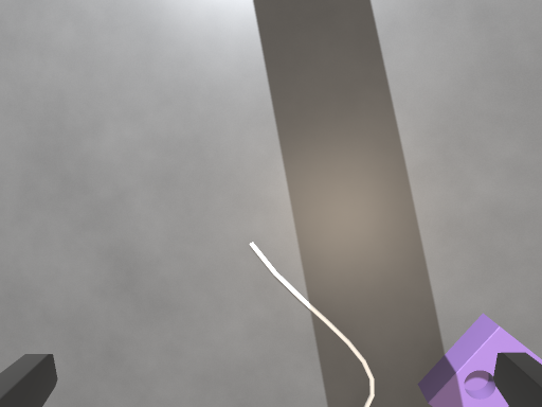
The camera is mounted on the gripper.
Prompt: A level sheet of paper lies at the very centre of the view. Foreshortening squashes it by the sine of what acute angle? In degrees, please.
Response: ~83 deg

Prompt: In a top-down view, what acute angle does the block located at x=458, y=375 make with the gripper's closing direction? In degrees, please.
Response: ~52 deg

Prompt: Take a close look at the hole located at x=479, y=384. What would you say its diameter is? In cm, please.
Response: ~2.0 cm

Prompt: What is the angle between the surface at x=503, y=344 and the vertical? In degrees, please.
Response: ~90 deg

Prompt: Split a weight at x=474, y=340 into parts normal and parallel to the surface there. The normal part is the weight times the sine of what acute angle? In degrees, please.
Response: ~0 deg

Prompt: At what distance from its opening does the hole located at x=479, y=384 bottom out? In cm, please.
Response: ~1.0 cm

